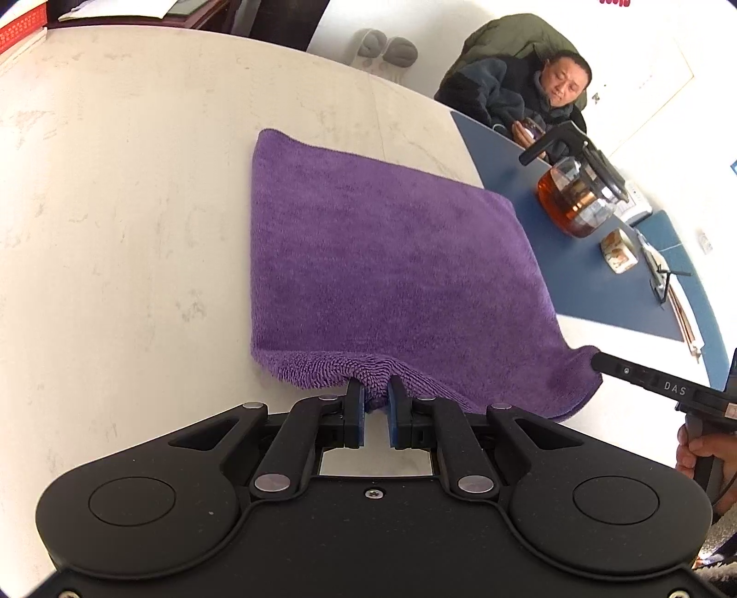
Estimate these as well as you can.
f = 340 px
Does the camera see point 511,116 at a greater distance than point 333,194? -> yes
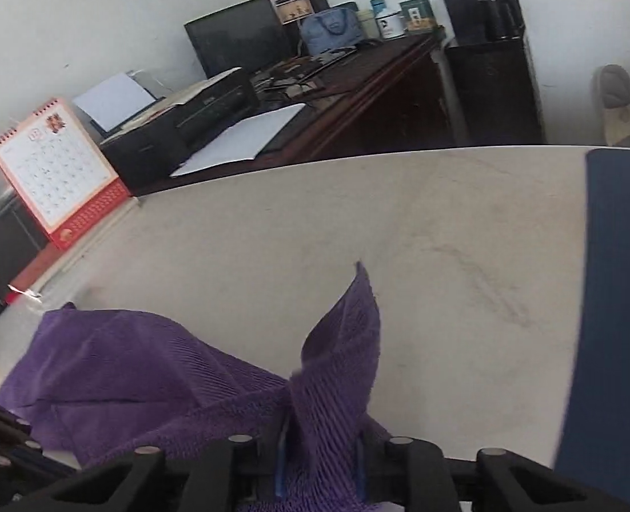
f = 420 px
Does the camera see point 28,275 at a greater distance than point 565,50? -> no
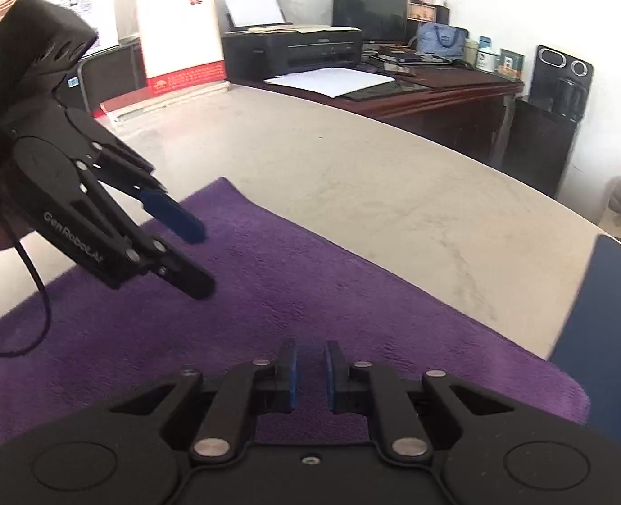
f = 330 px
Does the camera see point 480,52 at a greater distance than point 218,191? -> yes
